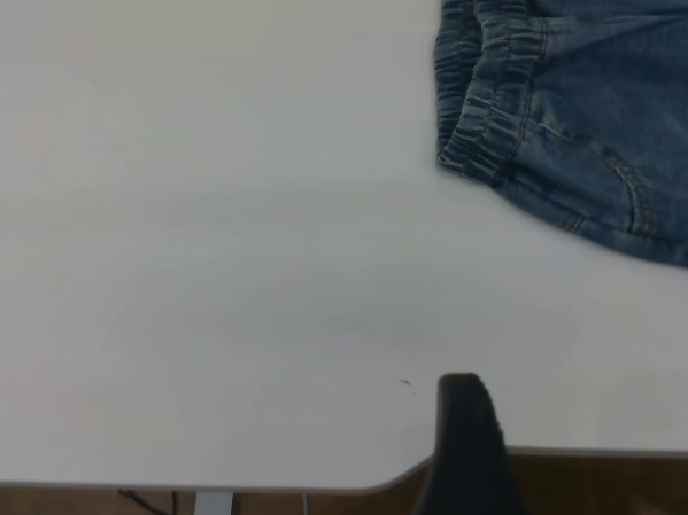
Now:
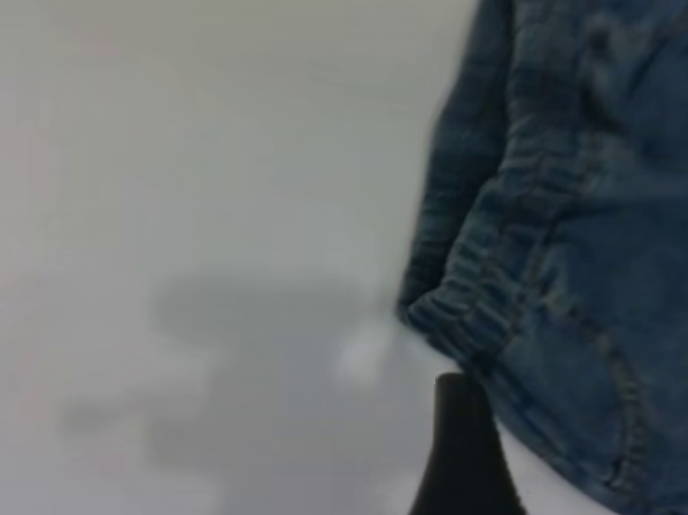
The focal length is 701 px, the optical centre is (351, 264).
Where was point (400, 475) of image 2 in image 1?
[478, 246]
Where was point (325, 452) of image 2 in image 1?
[422, 245]
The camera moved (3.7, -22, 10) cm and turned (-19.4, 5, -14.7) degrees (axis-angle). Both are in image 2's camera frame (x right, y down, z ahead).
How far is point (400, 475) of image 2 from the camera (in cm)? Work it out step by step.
Match in image 1: (478, 246)
Lens distortion: small
Corrected for the turn = (478, 246) rotated by (19.4, -5, 14.7) degrees = (453, 29)
Disparity in y = 29 − 475 = -446 px
Pixels from centre = 29 − 264 = -235 px
Depth = (focal length × move down − pixels from centre × move ahead) / disparity = (701 × (-22) − (-235) × 10) / (-446) = (-15422 − (-2350)) / (-446) = -13072 / (-446) = 29.3 cm
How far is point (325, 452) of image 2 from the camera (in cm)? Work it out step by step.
Match in image 1: (422, 245)
Lens distortion: small
Corrected for the turn = (422, 245) rotated by (19.4, -5, 14.7) degrees = (398, 11)
Disparity in y = 11 − 452 = -441 px
Pixels from centre = 11 − 264 = -253 px
Depth = (focal length × move down − pixels from centre × move ahead) / disparity = (701 × (-22) − (-253) × 10) / (-441) = (-15422 − (-2530)) / (-441) = -12892 / (-441) = 29.2 cm
